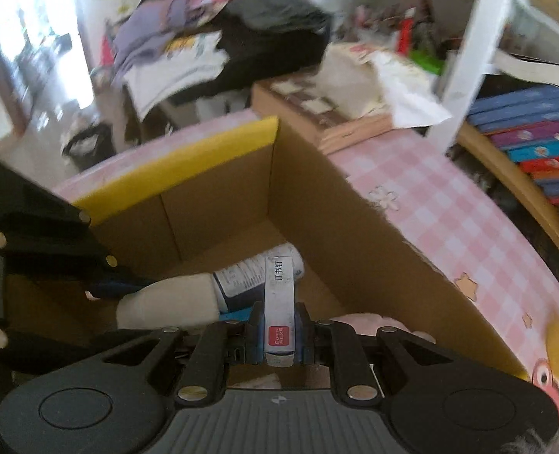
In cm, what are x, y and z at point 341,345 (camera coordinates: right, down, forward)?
(1.9, 3.6, 8.1)

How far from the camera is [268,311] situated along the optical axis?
128 mm

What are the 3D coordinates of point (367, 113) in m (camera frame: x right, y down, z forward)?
(0.105, -0.137, 0.315)

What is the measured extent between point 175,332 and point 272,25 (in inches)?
24.52

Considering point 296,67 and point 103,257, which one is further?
point 296,67

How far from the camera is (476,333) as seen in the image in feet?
0.393

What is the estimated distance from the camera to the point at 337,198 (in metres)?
0.181

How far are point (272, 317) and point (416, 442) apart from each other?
0.311 feet

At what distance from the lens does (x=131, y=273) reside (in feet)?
0.439

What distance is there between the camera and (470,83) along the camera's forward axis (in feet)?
1.002

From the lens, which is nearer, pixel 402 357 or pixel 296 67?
pixel 402 357

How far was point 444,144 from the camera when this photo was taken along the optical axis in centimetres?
39.9

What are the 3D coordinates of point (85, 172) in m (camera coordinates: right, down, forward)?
(-0.256, -0.075, 0.313)

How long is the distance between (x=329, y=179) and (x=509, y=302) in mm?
274

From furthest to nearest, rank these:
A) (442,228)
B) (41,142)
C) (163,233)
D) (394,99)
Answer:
(41,142) → (442,228) → (394,99) → (163,233)

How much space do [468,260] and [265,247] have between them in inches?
9.17

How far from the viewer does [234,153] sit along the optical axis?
0.194m

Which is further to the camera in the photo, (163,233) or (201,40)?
(201,40)

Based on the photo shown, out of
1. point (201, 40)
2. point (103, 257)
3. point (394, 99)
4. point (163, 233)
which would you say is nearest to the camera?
point (103, 257)

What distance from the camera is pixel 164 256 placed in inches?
8.92

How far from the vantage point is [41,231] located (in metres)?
0.098

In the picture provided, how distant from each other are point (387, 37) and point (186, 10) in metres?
0.469

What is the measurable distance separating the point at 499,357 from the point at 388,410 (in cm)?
11.9
